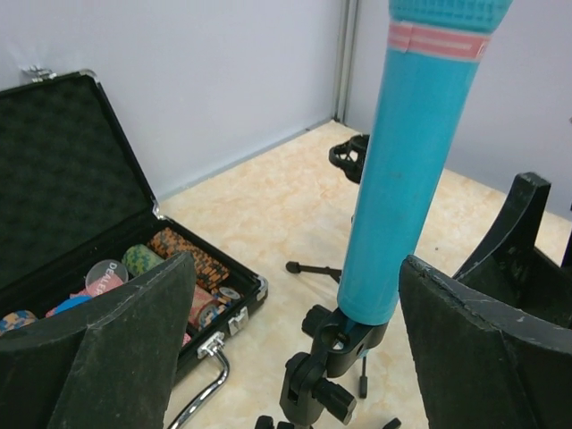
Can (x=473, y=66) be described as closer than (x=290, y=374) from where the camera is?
Yes

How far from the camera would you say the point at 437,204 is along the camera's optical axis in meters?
0.655

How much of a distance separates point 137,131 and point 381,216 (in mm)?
527

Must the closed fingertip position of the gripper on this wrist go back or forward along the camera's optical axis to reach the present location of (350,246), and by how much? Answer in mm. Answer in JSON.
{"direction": "forward", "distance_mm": 41}

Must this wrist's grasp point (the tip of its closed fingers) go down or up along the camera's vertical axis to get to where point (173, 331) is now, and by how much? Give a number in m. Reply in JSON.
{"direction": "down", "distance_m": 0.019}

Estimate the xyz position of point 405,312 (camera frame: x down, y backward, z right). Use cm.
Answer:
(3.6, -14.0, 4.4)

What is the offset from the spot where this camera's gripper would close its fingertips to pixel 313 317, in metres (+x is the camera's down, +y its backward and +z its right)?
(0.035, -0.056, 0.012)

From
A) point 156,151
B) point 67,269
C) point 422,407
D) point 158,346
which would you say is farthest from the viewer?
point 156,151

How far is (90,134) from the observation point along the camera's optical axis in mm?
502

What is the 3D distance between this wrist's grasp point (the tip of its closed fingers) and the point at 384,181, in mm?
53

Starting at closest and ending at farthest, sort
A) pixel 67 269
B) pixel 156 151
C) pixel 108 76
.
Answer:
pixel 67 269 < pixel 108 76 < pixel 156 151

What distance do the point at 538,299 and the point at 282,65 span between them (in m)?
0.644

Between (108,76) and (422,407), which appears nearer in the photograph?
(422,407)

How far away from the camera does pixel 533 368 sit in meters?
0.064

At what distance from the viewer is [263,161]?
0.755 m

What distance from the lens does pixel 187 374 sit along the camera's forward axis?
16.25 inches

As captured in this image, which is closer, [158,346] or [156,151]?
[158,346]

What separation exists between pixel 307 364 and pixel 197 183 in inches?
22.57

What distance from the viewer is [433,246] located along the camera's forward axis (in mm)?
574

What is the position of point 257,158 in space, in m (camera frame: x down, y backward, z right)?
(-0.110, -0.762, -0.055)

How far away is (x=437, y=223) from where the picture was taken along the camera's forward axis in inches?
24.20

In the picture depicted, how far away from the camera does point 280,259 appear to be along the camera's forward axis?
1.796 ft

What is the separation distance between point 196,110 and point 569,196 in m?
0.674

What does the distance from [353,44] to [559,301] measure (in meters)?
0.750

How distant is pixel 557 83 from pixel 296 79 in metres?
0.467

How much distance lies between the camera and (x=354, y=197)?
0.664 meters

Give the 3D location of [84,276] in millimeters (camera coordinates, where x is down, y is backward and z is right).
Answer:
(77, -482, -250)
